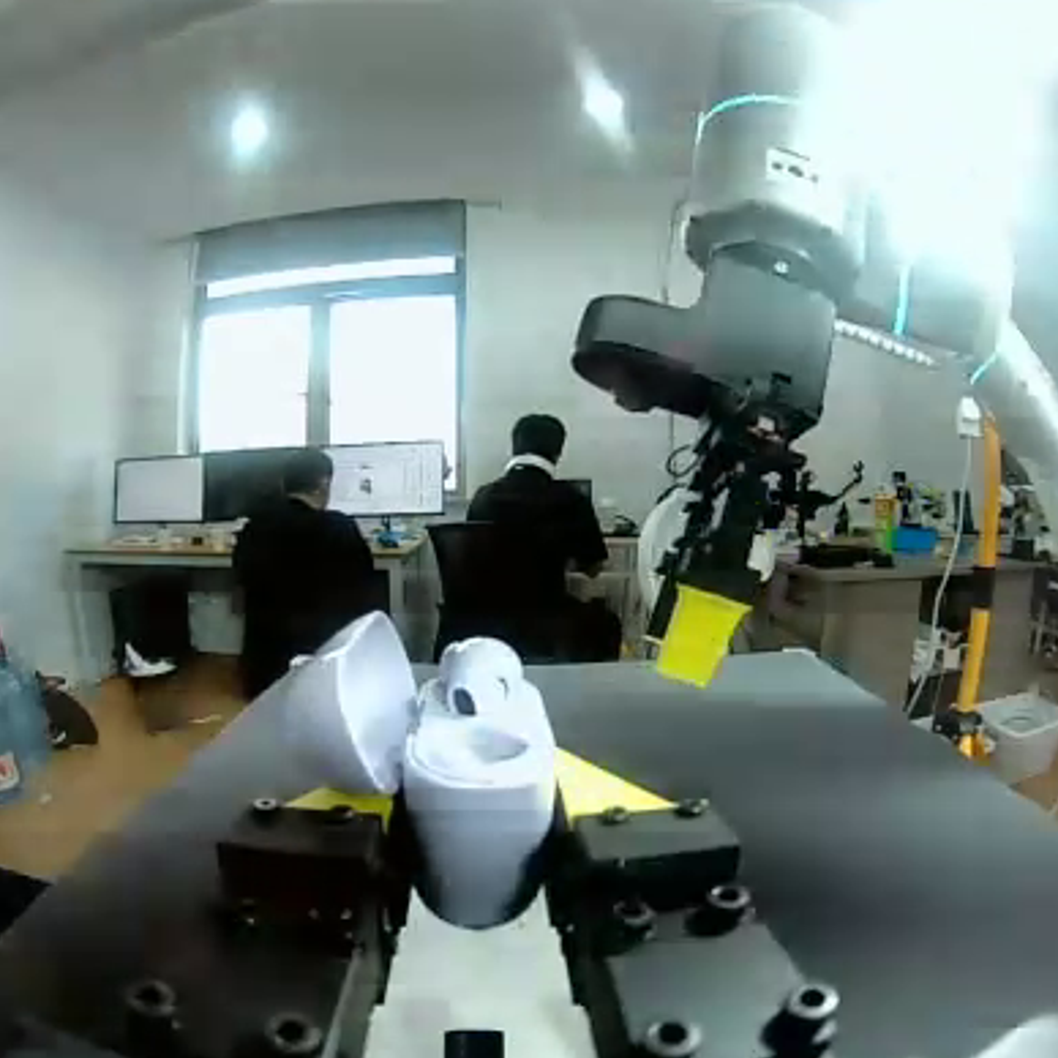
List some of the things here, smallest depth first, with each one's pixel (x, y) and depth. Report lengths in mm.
- blue storage box: [914, 541], 1714 mm
- black office chair: [492, 582], 1763 mm
- black office chair: [274, 636], 1819 mm
- computer monitor: [394, 478], 2441 mm
- computer monitor: [238, 484], 2457 mm
- computer monitor: [167, 489], 2458 mm

